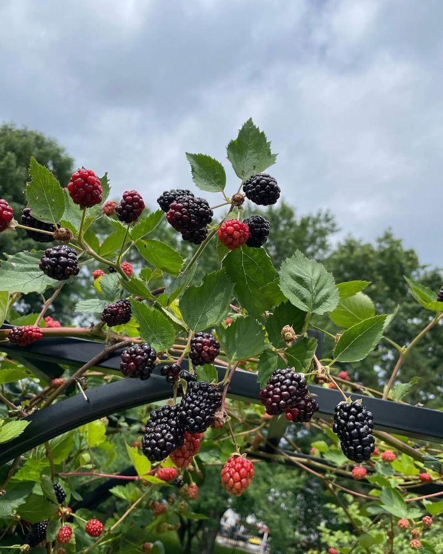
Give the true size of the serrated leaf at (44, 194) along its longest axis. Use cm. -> 3.4
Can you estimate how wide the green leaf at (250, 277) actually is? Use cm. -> 2.4
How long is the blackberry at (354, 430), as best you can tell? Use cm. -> 2.8
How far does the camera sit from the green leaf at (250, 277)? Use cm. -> 33.1
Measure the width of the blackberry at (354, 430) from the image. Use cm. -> 1.7
